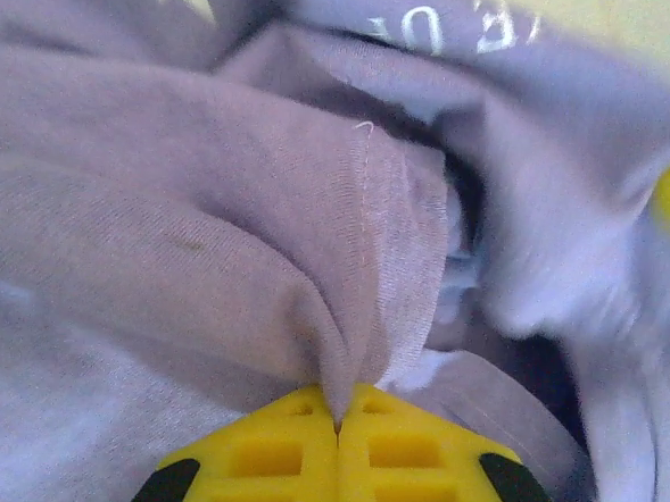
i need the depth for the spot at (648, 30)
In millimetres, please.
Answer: 227
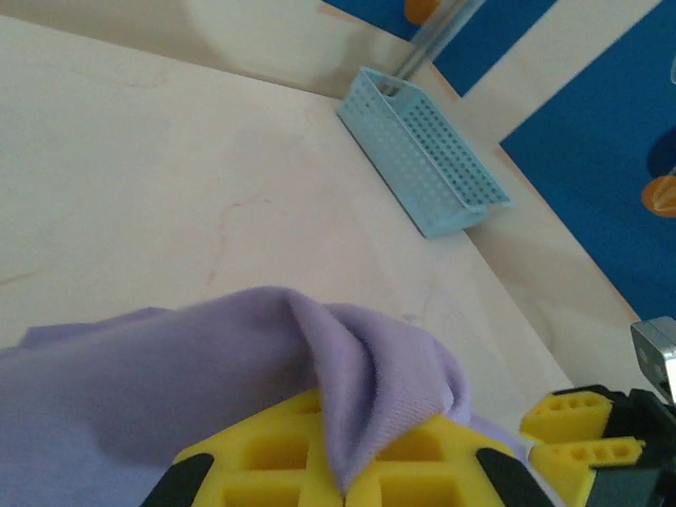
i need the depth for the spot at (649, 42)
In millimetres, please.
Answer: 585
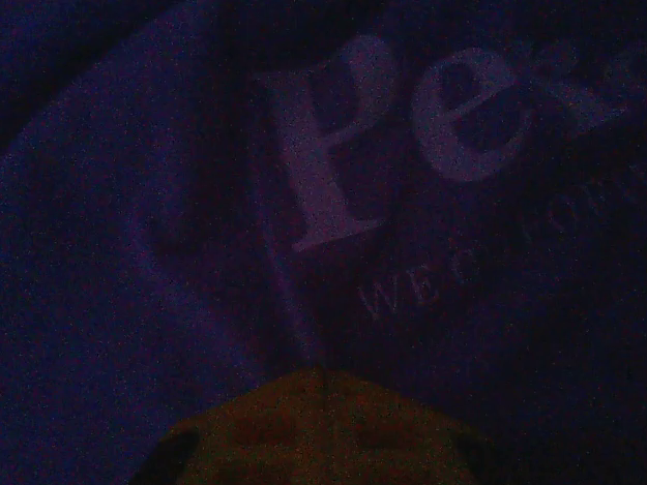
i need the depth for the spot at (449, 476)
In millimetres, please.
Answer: 55
